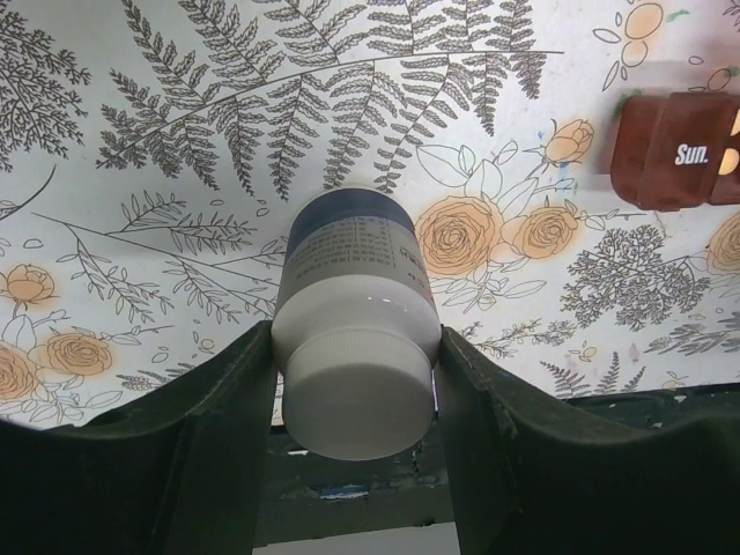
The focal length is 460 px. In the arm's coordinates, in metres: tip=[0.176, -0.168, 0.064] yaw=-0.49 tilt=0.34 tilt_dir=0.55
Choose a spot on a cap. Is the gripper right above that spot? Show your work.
Cap: pixel (359, 398)
Spot straight below the gripper: (356, 336)
Offset right in the image ~ -0.004 m
Offset up in the image ~ 0.008 m (measured in the arm's xy plane; from this camera angle, the point appears below the landing spot)
Image right, in the arm's axes = (cos(yaw), sin(yaw)) = (cos(-0.49), sin(-0.49)) = (0.882, -0.471)
Image up, in the arm's axes = (-sin(yaw), cos(yaw)) = (0.471, 0.882)
Move = offset right * image right + offset up * image up = -0.004 * (0.882, -0.471) + 0.008 * (0.471, 0.882) = (0.000, 0.009) m
Target = tip + move = (0.176, -0.168) + (0.000, 0.009) = (0.176, -0.159) m
Distance to move = sqrt(0.000**2 + 0.009**2) = 0.009 m
Lined up (within 0.02 m)? 0.009 < 0.02, so yes
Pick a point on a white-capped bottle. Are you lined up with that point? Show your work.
White-capped bottle: pixel (355, 326)
Spot straight below the gripper: (356, 336)
Offset right in the image ~ -0.003 m
Offset up in the image ~ 0.023 m
Image right, in the arm's axes = (cos(yaw), sin(yaw)) = (cos(-0.49), sin(-0.49)) = (0.882, -0.471)
Image up, in the arm's axes = (-sin(yaw), cos(yaw)) = (0.471, 0.882)
Move = offset right * image right + offset up * image up = -0.003 * (0.882, -0.471) + 0.023 * (0.471, 0.882) = (0.008, 0.022) m
Target = tip + move = (0.176, -0.168) + (0.008, 0.022) = (0.184, -0.146) m
Distance to move = sqrt(0.008**2 + 0.022**2) = 0.023 m
Lined up (within 0.02 m)? 0.023 >= 0.02, so no
